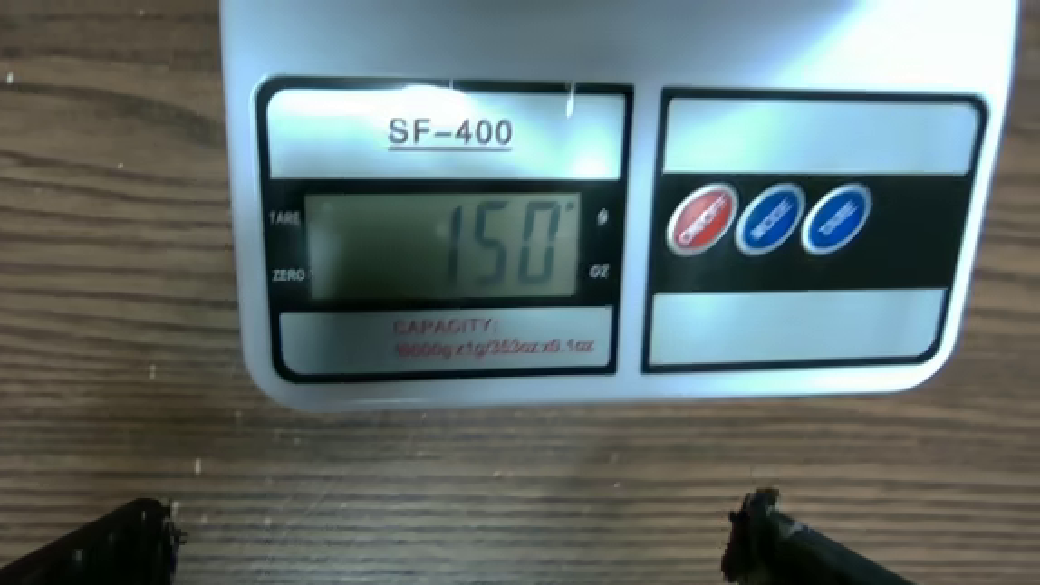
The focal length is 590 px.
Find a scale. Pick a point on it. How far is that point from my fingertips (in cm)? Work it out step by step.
Where the fingertips would meet: pixel (456, 536), depth ≈ 9.5 cm
Scale: pixel (606, 238), depth ≈ 11.5 cm
Forward = object depth - fingertip depth = 11.5 - 9.5 = 2.0 cm
Right of the fingertips ≈ 2.9 cm
Down from the fingertips ≈ -5.1 cm
Total distance = √(forward² + right² + down²) = √(2.0² + 2.9² + (-5.1)²) = 6.2 cm
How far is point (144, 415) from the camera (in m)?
0.127
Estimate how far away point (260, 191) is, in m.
0.106
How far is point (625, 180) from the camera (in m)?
0.112
